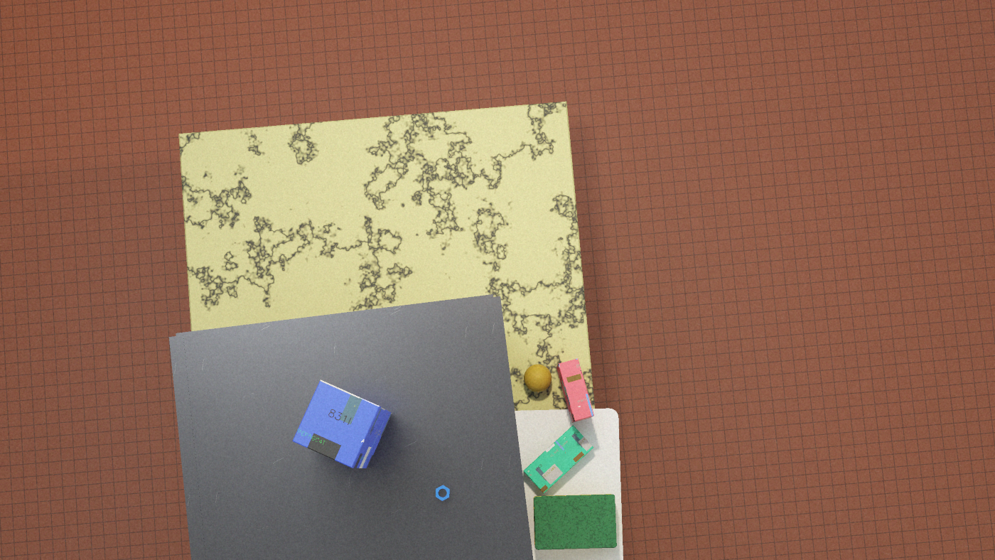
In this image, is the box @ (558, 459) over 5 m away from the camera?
No.
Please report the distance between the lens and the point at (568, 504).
Roughly 2.27 m from the viewpoint.
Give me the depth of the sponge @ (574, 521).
Maybe 2.27 m.
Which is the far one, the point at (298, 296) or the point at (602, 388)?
Probably the point at (602, 388).
